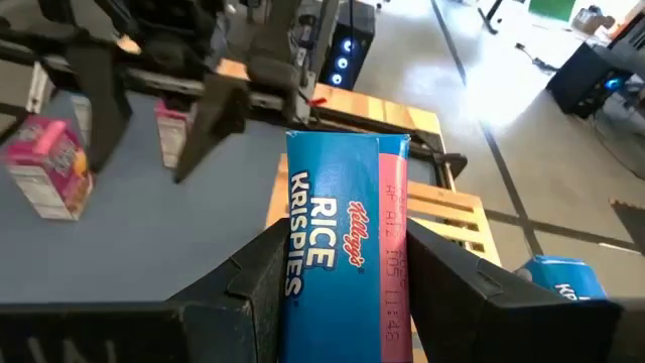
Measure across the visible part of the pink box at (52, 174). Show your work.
Physical span ≈ 13.4 cm
Edges: (27, 120), (74, 219)
Apparent span = √((74 - 27)² + (219 - 120)²) = 110 px
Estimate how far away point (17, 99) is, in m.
0.549
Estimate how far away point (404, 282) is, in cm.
9.1
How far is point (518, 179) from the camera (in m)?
2.121
